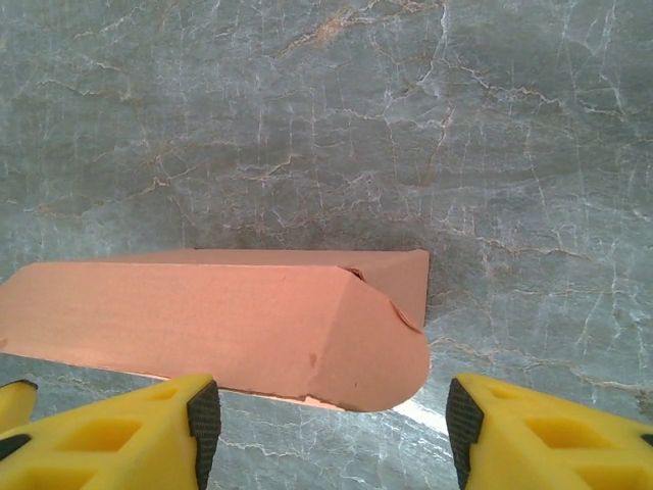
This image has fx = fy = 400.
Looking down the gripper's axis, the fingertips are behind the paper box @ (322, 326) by 0.8 inches.
